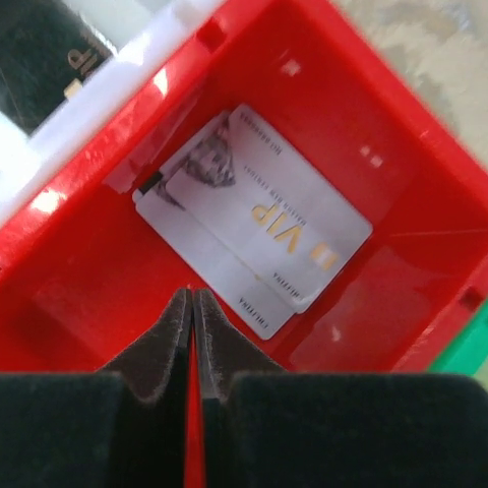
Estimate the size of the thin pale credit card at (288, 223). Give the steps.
Physical span ≈ 9.0 cm
Edges: (198, 140), (339, 270)
Span in the image = √((339 − 198)² + (270 − 140)²) = 192 px
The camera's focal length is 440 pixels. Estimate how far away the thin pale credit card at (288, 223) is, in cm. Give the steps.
Distance from the camera = focal length × physical span ÷ span in the image = 440 × 9.0 ÷ 192 = 20.6 cm
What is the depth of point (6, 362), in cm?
17.4
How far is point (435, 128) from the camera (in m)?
0.141
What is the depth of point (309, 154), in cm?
20.1
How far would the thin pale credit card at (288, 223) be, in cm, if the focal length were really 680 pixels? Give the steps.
Distance from the camera = focal length × physical span ÷ span in the image = 680 × 9.0 ÷ 192 = 31.9 cm
